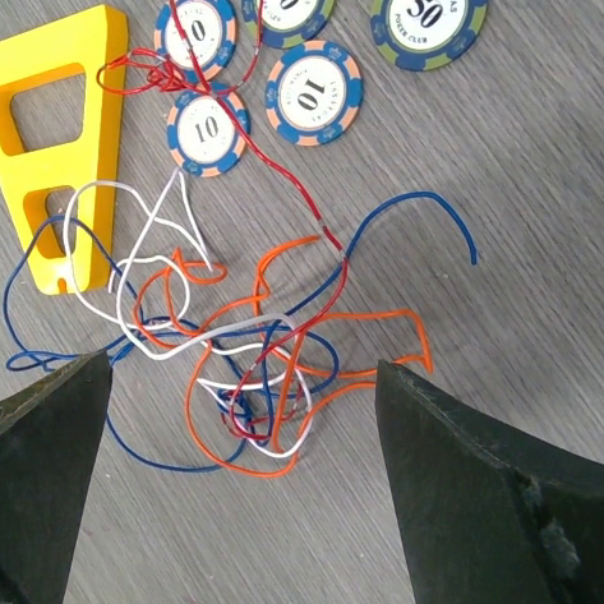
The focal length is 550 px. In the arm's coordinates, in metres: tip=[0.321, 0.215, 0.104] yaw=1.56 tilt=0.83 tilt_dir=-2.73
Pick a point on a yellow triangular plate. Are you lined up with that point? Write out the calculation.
Yellow triangular plate: pixel (52, 116)
Going straight down, the gripper lands at: (319, 328)
Offset right in the image ≈ -0.147 m
Offset up in the image ≈ 0.093 m
Image right, in the arm's axes = (cos(yaw), sin(yaw)) = (cos(1.56), sin(1.56)) = (0.011, 1.000)
Image up, in the arm's axes = (-sin(yaw), cos(yaw)) = (-1.000, 0.011)
Move = offset right × image right + offset up × image up = -0.147 × (0.011, 1.000) + 0.093 × (-1.000, 0.011) = (-0.095, -0.146) m
New position = tip + move = (0.321, 0.215) + (-0.095, -0.146) = (0.226, 0.069) m
Distance to move = √((-0.095)² + (-0.146)²) = 0.174 m
Lined up (within 0.02 m)? 0.174 ≥ 0.02, so no
